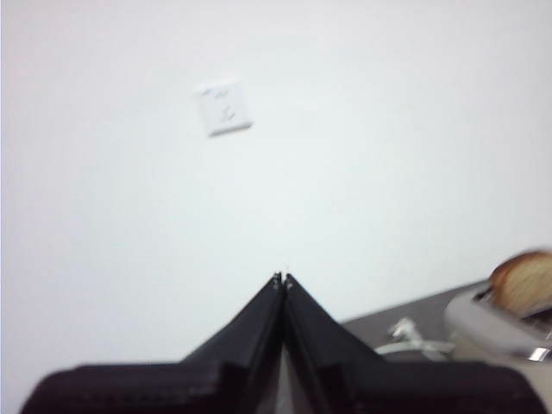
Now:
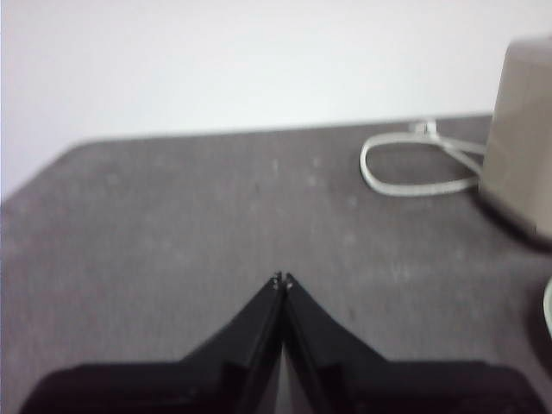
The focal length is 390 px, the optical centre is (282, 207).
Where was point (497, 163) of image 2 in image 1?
hidden
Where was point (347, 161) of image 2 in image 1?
hidden
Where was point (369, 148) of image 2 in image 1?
hidden
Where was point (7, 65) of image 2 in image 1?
[20, 348]
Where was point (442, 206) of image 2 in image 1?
out of view
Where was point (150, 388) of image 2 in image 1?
on the gripper
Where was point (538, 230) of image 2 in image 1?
out of view
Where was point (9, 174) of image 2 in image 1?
out of view
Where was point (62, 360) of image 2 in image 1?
out of view
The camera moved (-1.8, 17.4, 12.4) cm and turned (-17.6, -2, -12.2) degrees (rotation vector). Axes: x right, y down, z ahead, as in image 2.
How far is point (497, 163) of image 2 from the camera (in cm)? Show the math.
Match in image 1: hidden, so can't triangulate
Depth by eye: about 40.8 cm
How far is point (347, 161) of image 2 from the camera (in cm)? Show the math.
Match in image 1: hidden, so can't triangulate
Depth by eye: about 59.9 cm
